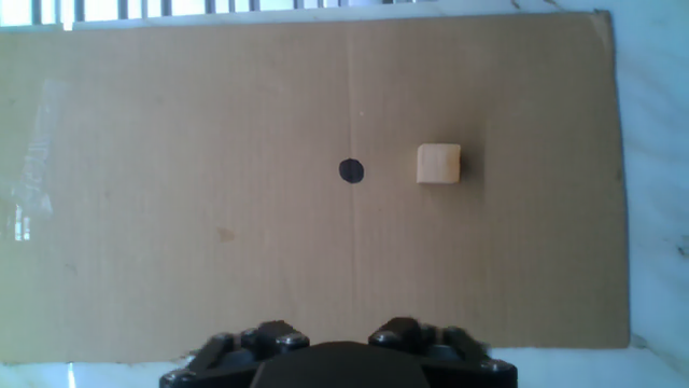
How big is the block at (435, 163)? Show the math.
Physical span ≈ 3.2 cm
Edge pixels: (418, 163), (459, 163)
Apparent span = 459 − 418 = 41 px
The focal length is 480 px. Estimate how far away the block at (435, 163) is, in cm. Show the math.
Distance = focal length × physical span / apparent span = 480 × 3.2 / 41 = 37.5 cm
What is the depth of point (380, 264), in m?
0.404
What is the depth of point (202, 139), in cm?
41.0
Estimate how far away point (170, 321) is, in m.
0.405
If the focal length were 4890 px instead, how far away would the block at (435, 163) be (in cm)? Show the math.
Distance = focal length × physical span / apparent span = 4890 × 3.2 / 41 = 381.7 cm
